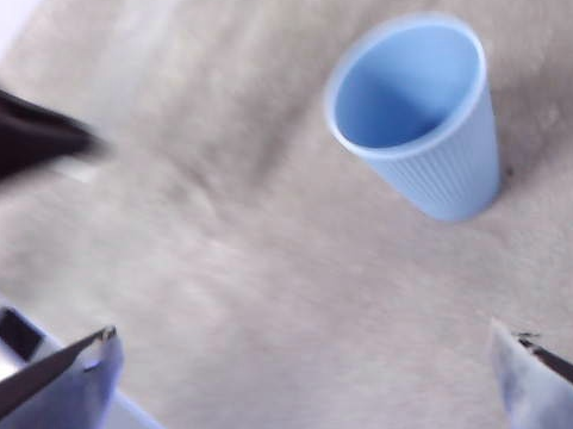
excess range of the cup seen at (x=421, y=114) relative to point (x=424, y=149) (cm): 8.8
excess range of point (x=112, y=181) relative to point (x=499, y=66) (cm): 17.0
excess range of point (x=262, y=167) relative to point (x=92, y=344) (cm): 32.9
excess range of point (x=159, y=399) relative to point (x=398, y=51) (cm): 9.5
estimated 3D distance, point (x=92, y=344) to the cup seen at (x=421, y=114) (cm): 27.3
